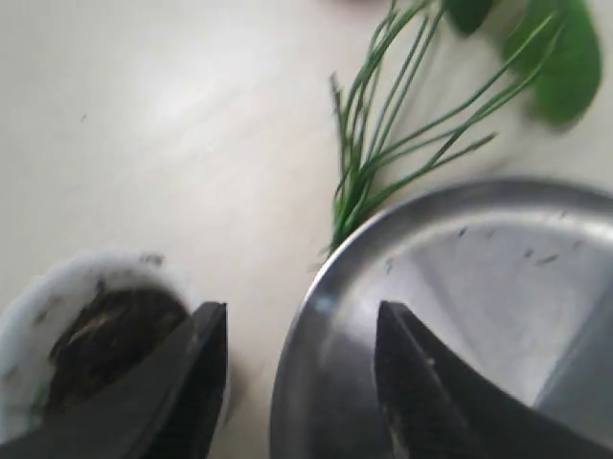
### How far would my fingertips travel in a straight line to get to the pot near (x=29, y=316) in cm? Tell me briefly.
The pot near (x=29, y=316) sits 17.5 centimetres from the gripper's fingertips.

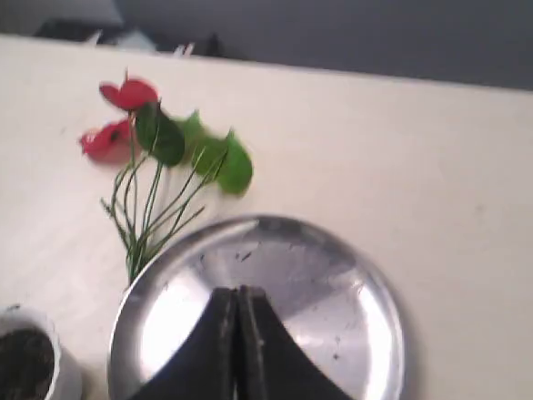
### How far would my fingertips travel in a straight line to get to the plate near (x=334, y=272) in cm? Tell me briefly.
The plate near (x=334, y=272) sits 32.2 centimetres from the gripper's fingertips.

